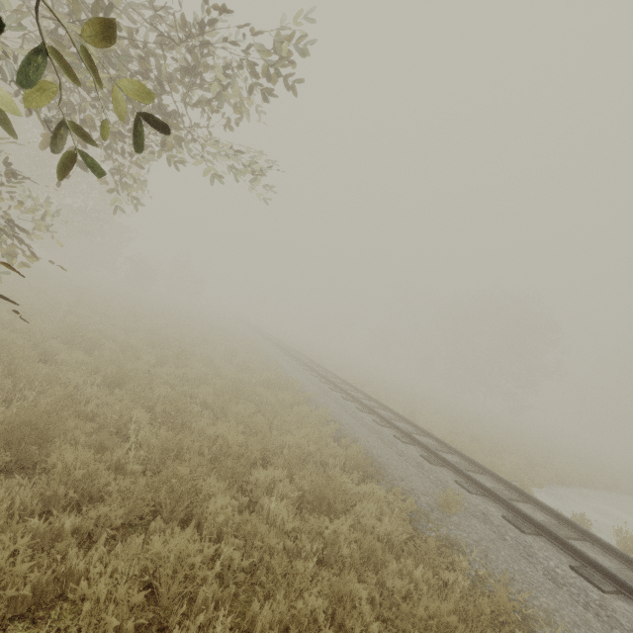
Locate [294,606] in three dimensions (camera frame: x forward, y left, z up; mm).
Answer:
(3293, 232, -3020)

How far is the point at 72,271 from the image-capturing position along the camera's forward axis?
2862 centimetres

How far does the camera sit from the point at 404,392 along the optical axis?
25.3 meters

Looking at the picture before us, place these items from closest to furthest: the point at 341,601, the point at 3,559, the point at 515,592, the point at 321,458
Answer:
the point at 3,559
the point at 341,601
the point at 515,592
the point at 321,458

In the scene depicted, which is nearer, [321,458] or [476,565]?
[476,565]

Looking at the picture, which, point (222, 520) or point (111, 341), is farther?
point (111, 341)

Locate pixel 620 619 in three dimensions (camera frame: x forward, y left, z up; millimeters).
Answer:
(4301, -4133, -4119)

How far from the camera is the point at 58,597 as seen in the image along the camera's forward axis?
2.79m

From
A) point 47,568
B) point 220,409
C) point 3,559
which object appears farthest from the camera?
point 220,409

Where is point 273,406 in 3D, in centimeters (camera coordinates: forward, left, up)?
(867, 118, -248)

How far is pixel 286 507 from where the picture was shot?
15.2ft

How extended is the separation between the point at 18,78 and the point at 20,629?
3792mm

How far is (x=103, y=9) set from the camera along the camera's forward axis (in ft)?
12.8

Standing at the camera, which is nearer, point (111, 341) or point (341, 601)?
point (341, 601)

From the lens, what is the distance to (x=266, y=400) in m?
9.84

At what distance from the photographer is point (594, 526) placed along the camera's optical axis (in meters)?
10.6

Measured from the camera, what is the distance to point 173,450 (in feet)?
16.7

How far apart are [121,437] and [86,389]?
5.14 ft
